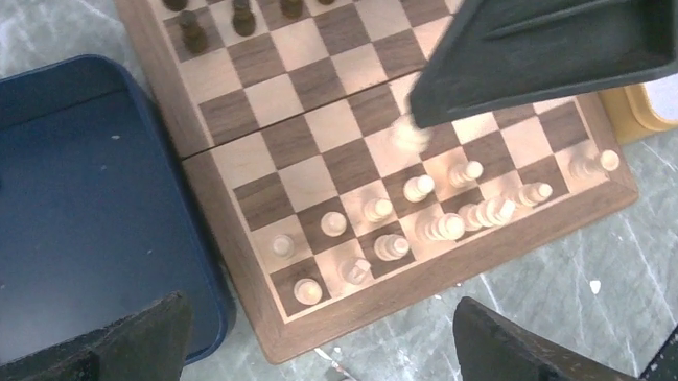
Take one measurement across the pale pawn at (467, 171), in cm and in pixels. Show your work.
Physical span ≈ 2.5 cm
Endpoints: (449, 181), (482, 164)
Apparent span = √((482 - 449)² + (181 - 164)²) = 37 px
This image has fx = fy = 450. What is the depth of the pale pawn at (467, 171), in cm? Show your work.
Distance = focal length · physical span / apparent span = 450 · 2.5 / 37 = 30.4 cm
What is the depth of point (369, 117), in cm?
30.1
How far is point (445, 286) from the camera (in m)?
0.305
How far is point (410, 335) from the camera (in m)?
0.324
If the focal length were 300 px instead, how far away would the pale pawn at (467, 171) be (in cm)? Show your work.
Distance = focal length · physical span / apparent span = 300 · 2.5 / 37 = 20.3 cm
